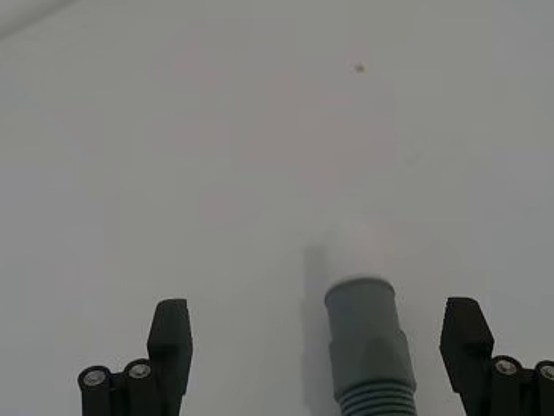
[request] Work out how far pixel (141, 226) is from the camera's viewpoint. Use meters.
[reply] approx. 0.269 m
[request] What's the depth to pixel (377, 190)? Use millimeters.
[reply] approx. 263 mm
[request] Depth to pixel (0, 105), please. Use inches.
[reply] approx. 13.2 in
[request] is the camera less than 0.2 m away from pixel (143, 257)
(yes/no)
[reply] no
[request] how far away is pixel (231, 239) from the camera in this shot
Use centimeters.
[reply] approx. 25.7 cm
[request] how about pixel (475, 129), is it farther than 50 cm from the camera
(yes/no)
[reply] no
